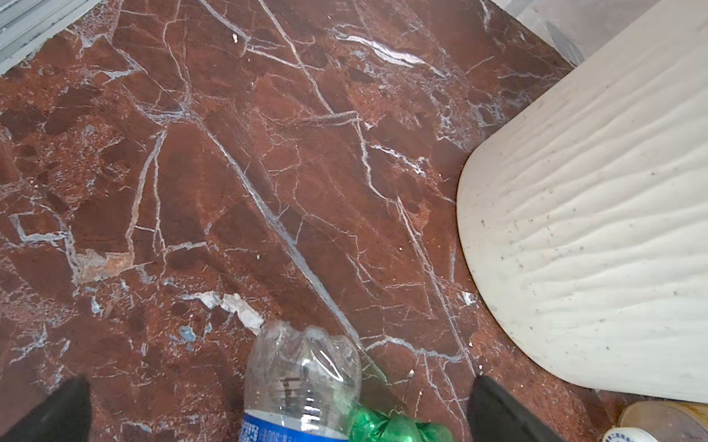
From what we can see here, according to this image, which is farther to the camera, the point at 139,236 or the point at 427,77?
the point at 427,77

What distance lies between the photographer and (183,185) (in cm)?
25.0

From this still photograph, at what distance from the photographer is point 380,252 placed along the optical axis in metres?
0.31

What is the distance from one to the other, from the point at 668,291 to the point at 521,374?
13.3 cm

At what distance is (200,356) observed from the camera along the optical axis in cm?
22.7

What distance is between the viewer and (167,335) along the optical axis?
0.22 metres

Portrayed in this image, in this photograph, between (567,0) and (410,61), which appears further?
(567,0)

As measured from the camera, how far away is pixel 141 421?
203mm

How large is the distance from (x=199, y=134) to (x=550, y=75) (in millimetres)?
432

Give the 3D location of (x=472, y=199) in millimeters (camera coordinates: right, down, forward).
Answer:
(93, -19, 340)

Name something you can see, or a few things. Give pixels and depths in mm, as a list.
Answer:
- bin (649, 229): 230 mm

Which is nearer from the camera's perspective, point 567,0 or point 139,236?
point 139,236

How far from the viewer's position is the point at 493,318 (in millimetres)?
343

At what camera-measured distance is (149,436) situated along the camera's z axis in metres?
0.20

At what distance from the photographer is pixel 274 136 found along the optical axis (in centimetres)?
29.7

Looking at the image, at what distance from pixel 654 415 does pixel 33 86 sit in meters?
0.50

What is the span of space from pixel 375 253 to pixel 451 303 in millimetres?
71

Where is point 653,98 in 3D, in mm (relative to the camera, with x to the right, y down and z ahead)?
(149, -60, 225)
